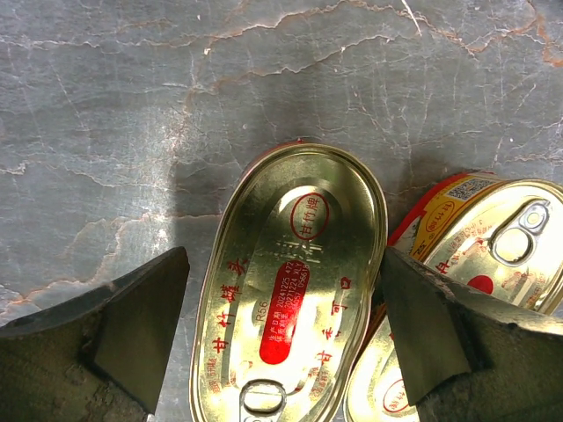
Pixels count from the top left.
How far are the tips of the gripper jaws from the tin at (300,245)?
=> 16 mm
